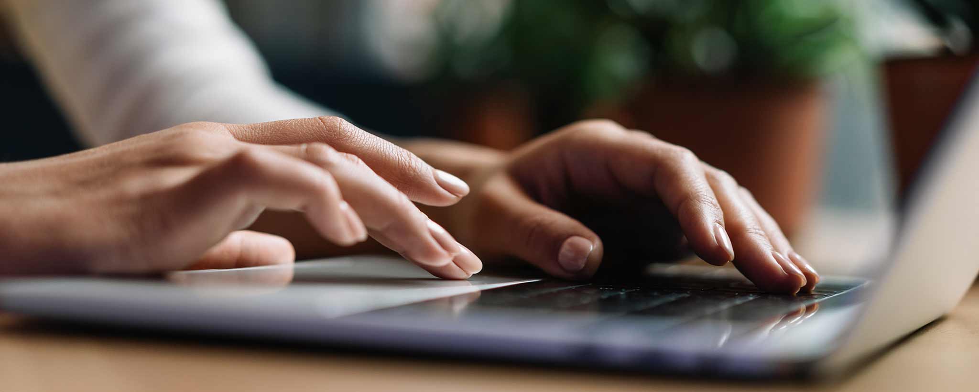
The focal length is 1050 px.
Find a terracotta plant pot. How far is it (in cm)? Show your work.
Pixel: (745, 135)
Endpoints: (639, 94), (821, 165)
Apparent size = sqrt((821 - 639)^2 + (165 - 94)^2) = 195 px
Physical size ≈ 11.0 cm
Depth = focal length * physical size / apparent size = 1050 * 11.0 / 195 = 59.2 cm
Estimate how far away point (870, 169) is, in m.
0.791
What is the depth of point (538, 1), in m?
0.685
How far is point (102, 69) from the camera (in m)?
0.479
